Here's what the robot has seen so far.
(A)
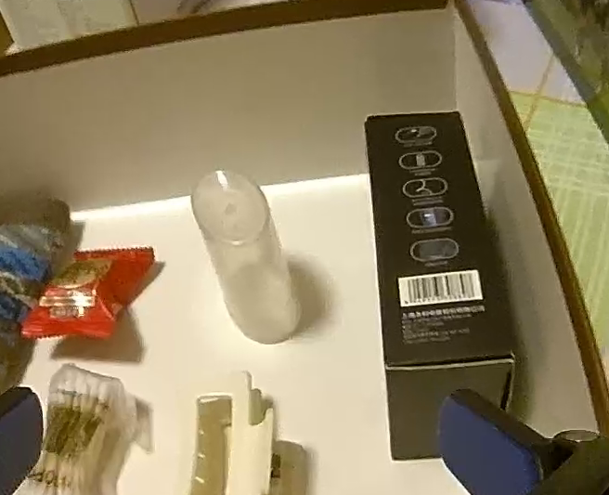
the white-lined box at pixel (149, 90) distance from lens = 0.342 metres
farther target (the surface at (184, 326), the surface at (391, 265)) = The surface at (184, 326)
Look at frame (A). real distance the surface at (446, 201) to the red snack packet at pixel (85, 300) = 0.176 metres
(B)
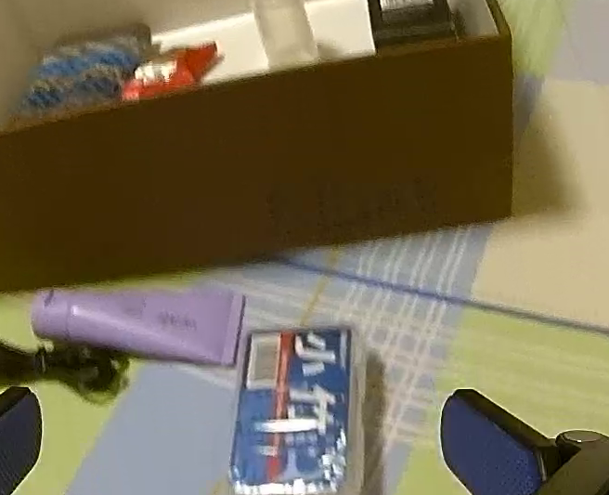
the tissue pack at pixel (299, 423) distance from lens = 0.279 metres
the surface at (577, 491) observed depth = 0.078 metres
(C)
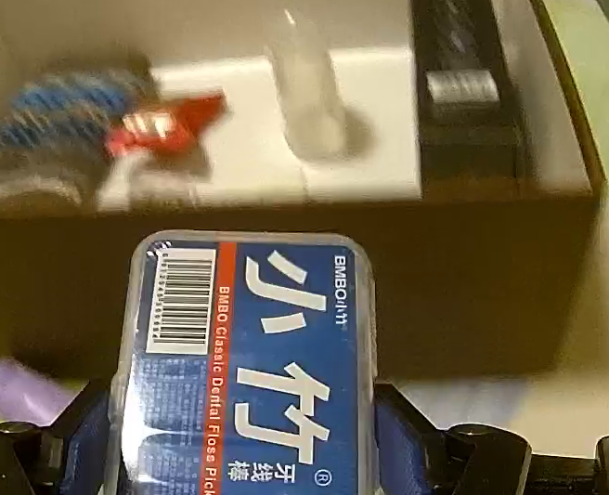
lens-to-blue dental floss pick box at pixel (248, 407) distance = 0.123 metres
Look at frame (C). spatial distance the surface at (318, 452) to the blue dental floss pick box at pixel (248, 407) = 0.015 metres
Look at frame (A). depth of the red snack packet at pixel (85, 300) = 0.324 metres
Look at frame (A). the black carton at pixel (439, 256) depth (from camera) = 0.247 metres
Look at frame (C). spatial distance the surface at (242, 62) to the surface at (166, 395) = 0.364 metres
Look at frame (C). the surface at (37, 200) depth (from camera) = 0.376 metres
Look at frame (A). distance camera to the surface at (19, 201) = 0.387 metres
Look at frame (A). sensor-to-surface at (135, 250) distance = 0.361 metres
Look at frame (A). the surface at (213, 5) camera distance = 0.549 metres
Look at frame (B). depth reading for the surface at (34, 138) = 0.302 metres
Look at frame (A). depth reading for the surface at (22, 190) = 0.389 metres
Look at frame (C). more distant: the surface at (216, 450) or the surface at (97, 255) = The surface at (97, 255)
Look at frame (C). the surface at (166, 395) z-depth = 0.123 metres
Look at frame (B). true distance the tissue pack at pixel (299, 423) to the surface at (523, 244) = 0.150 metres
